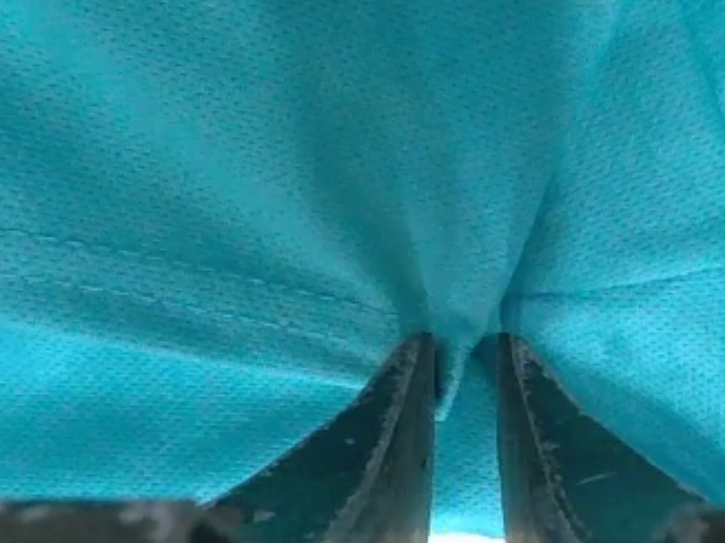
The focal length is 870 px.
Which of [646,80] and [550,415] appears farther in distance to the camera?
[646,80]

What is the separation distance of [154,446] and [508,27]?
102 mm

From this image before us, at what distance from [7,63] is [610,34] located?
0.092 m

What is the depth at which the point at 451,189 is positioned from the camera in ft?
0.452

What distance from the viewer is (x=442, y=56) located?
0.426 feet

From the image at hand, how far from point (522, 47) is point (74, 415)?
108 mm

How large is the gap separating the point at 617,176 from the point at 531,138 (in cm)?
1.7

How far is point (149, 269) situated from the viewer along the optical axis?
5.92 inches

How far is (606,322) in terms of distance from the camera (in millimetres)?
150

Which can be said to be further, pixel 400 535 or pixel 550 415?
pixel 550 415

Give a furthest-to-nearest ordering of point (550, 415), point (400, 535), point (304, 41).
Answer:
1. point (304, 41)
2. point (550, 415)
3. point (400, 535)

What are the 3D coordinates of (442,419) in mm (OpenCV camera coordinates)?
(15, 27, 158)

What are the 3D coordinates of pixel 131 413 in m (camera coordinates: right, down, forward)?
(-0.043, 0.026, 0.168)

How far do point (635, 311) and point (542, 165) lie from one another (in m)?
0.033

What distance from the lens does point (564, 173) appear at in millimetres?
139

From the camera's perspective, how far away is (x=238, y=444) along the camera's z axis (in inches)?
6.57

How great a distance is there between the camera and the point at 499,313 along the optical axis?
0.491 feet

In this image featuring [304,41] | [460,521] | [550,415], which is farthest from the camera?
[460,521]

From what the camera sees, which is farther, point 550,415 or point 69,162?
point 69,162

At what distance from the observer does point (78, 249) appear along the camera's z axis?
149 millimetres

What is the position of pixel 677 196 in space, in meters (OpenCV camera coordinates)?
(0.053, -0.013, 0.139)

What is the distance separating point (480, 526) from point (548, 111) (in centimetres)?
8.3

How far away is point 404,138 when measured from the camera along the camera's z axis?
0.446ft
